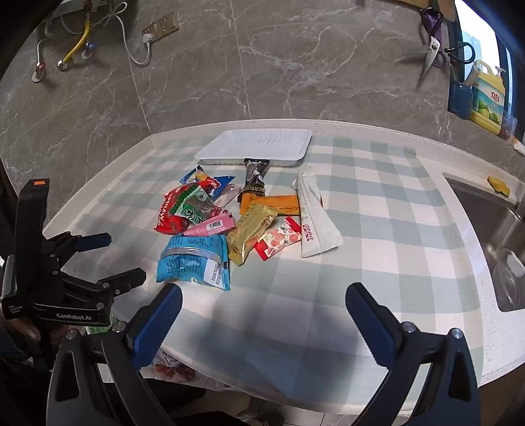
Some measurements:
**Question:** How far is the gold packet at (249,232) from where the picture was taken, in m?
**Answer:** 0.263 meters

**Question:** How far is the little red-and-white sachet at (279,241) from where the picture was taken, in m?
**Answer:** 0.265 meters

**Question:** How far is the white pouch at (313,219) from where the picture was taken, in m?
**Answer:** 0.266 meters

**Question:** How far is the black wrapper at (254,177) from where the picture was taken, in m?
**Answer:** 0.352 meters

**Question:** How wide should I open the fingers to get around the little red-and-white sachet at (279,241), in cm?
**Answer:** 3.3 centimeters

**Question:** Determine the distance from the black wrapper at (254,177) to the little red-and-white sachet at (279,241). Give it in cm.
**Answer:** 14.3 centimeters

